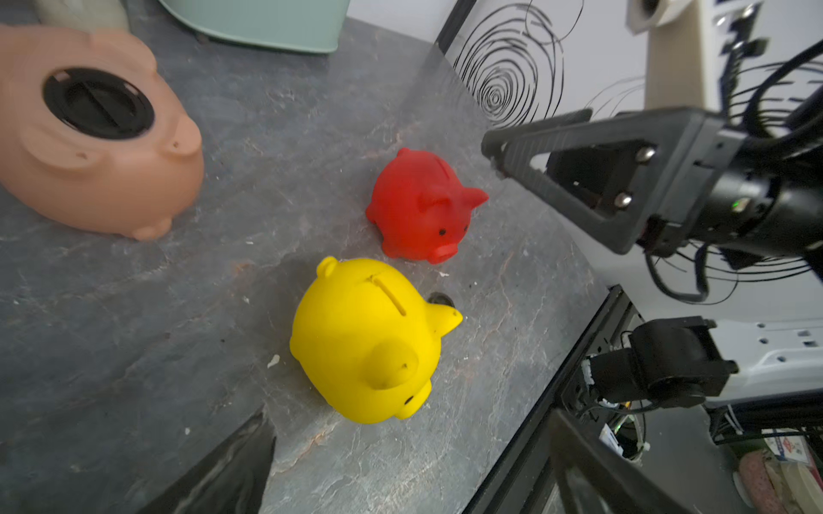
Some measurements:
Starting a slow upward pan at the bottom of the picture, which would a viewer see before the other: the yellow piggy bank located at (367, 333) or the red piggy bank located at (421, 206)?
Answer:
The yellow piggy bank
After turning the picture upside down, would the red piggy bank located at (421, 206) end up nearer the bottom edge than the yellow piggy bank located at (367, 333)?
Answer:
Yes
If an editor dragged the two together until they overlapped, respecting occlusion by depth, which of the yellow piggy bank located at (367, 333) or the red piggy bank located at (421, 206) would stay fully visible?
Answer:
The yellow piggy bank
